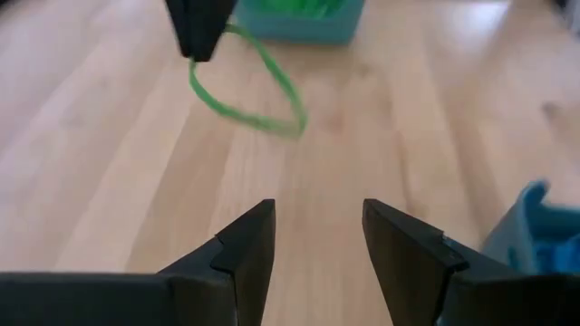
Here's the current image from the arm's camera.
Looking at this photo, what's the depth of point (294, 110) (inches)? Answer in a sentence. In camera coordinates, point (294, 110) has a depth of 10.7 inches.
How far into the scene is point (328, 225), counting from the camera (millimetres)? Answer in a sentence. From the lens, point (328, 225) is about 205 millimetres away.
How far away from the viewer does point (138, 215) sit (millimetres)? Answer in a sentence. In camera coordinates, point (138, 215) has a depth of 209 millimetres.
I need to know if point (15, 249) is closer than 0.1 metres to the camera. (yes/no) no
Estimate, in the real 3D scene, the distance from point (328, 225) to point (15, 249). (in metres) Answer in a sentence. The segment joining point (328, 225) and point (15, 249) has a length of 0.210 metres.
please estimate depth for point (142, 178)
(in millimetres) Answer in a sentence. Measured from the camera, point (142, 178) is 227 millimetres away.
